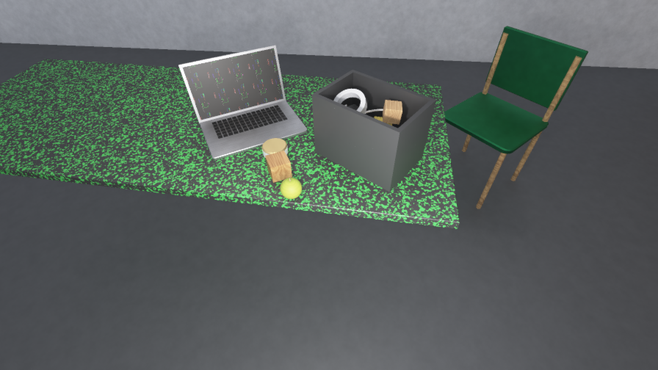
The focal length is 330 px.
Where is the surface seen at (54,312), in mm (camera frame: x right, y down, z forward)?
(-1310, 609, 1570)

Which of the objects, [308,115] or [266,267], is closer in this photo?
[308,115]

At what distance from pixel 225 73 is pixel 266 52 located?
0.171m

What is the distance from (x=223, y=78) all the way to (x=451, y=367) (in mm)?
1471

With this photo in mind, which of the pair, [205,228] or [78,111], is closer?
[78,111]

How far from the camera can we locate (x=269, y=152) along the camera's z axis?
3.533 feet

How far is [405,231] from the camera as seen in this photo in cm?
187.0

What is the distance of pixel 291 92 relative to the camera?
1.406 metres

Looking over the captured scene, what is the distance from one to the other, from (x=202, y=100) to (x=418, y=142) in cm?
78.7

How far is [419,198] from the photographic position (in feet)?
3.185

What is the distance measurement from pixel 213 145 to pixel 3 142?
0.783m

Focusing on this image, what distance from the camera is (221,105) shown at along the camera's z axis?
1.243m

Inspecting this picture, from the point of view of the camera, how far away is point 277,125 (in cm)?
122.2

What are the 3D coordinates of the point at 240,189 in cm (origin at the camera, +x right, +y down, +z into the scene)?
(-27.2, 1.2, 101.0)

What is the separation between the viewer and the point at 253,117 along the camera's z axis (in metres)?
1.258

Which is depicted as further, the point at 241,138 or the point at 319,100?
the point at 241,138

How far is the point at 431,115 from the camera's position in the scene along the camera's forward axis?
970 millimetres
